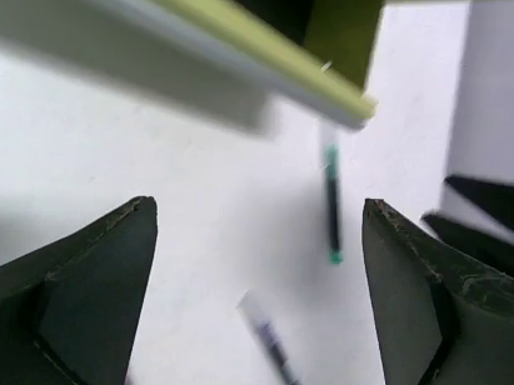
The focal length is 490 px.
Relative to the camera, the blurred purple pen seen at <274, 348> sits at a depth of 38.2 cm.
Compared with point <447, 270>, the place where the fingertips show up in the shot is higher.
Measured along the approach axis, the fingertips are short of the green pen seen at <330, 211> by 15.7 cm.
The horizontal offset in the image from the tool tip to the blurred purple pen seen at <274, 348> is 0.5 cm to the right.
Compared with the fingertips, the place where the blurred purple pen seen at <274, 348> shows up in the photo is lower.
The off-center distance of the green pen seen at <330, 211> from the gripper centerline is 5.4 cm to the right.
